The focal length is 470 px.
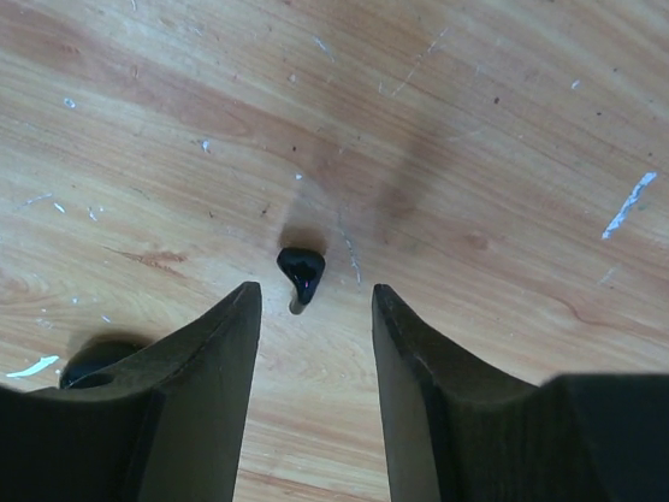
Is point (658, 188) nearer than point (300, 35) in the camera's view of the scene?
No

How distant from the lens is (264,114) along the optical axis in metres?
0.132

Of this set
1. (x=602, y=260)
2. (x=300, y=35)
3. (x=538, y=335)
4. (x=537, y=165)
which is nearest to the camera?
(x=300, y=35)

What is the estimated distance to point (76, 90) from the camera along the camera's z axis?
0.130 meters

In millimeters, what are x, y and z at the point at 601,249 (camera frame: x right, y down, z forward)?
(91, 0, 158)

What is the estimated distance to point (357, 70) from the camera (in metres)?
0.123

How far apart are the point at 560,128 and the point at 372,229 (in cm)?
6.4

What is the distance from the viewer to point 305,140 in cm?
13.7

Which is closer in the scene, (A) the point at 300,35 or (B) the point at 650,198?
(A) the point at 300,35

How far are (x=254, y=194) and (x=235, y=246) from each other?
2.3 centimetres

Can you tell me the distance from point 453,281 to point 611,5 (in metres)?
0.095

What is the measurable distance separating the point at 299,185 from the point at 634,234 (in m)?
0.112

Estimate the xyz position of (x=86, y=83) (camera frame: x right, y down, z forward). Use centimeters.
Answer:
(-6.9, -4.7, 12.8)

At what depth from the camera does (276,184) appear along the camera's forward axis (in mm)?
147

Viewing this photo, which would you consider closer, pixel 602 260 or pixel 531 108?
pixel 531 108

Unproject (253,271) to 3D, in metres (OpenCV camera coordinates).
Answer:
(-0.030, 0.007, 0.171)

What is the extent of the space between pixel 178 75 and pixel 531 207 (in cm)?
11.3

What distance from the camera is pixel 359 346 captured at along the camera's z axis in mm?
195

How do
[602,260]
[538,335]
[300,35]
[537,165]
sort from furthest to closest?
[538,335], [602,260], [537,165], [300,35]

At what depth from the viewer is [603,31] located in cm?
11.5

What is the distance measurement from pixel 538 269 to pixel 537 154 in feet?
0.152

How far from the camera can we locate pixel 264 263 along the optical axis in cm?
16.8

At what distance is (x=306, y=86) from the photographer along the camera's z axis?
0.127m
